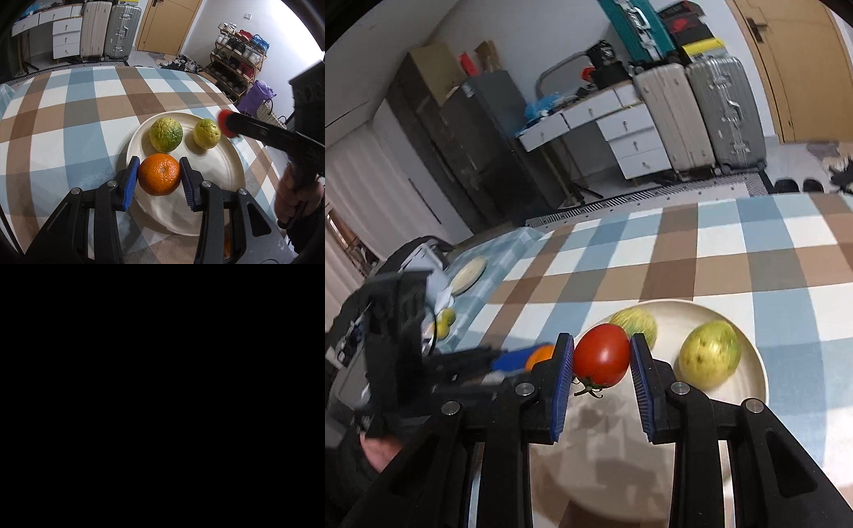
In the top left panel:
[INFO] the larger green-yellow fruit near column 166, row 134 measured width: 4.8 centimetres.
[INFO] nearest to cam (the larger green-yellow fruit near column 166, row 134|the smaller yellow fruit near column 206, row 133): The larger green-yellow fruit.
